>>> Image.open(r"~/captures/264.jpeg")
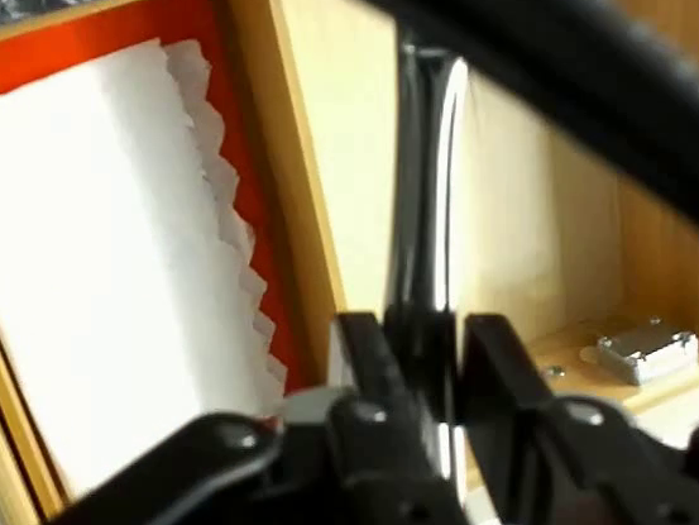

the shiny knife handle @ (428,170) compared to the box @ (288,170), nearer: the shiny knife handle
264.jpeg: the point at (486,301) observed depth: 21 inches
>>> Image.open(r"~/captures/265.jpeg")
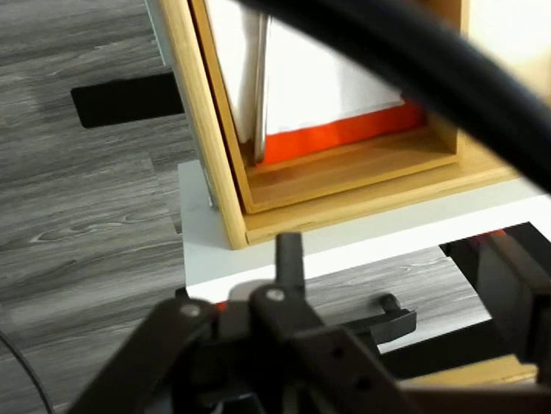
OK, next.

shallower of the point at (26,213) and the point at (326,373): the point at (326,373)
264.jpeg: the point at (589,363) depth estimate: 21 inches
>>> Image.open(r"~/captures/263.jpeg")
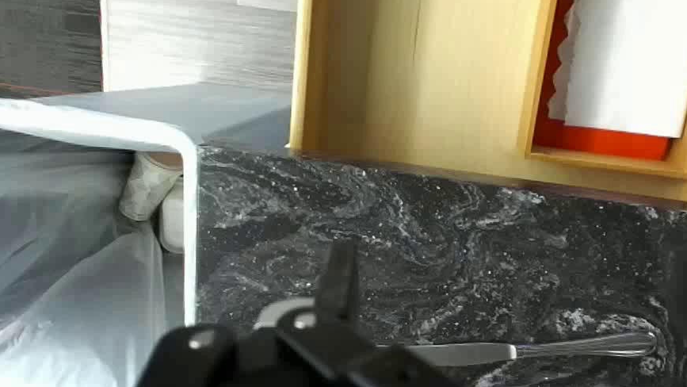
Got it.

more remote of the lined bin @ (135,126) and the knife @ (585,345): the lined bin
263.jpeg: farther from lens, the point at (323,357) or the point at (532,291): the point at (532,291)
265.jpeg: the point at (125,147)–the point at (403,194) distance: 35 inches
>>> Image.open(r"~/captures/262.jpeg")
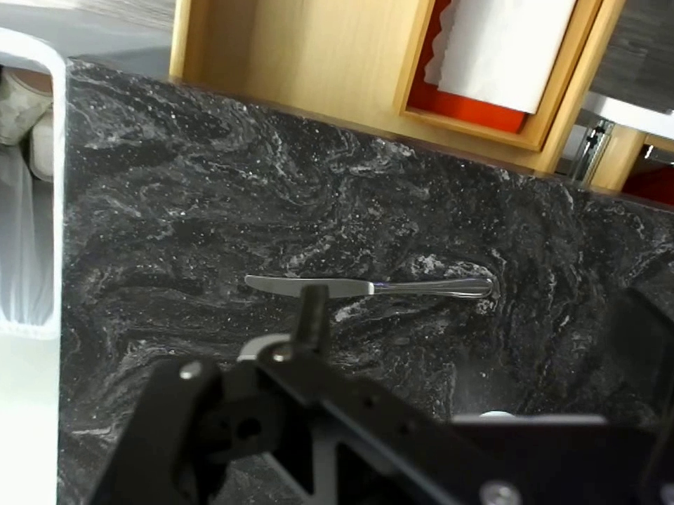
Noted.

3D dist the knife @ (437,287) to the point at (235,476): 13 inches
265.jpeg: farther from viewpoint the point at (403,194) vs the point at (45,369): the point at (45,369)
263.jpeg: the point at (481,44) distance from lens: 22 inches
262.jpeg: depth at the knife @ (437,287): 19 inches
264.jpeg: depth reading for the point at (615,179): 21 inches
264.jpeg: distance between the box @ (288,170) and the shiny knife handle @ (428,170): 10 inches
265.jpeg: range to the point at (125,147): 45 inches
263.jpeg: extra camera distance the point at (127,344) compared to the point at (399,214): 17 inches
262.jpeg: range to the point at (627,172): 20 inches
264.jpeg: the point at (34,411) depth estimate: 16 inches
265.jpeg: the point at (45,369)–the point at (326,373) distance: 60 inches
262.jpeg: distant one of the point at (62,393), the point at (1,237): the point at (1,237)
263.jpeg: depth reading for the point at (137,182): 45 inches
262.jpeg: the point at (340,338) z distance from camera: 20 inches
